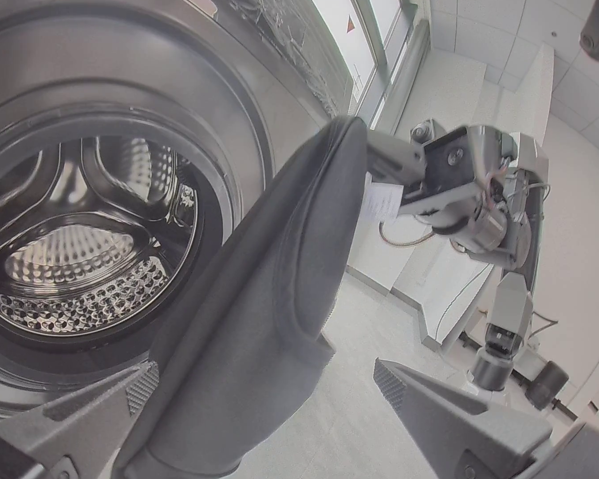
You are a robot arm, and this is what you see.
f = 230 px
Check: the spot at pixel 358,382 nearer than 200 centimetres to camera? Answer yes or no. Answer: yes
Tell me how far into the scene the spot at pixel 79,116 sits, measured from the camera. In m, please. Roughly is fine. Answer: Looks like 0.10 metres.
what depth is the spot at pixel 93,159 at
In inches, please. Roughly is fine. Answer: Approximately 12 inches.
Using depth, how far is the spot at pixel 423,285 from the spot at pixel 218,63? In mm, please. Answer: ~2762 millimetres
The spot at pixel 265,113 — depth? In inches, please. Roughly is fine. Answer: Somewhere near 9 inches.
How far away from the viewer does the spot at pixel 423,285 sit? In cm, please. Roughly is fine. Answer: Approximately 242 centimetres.
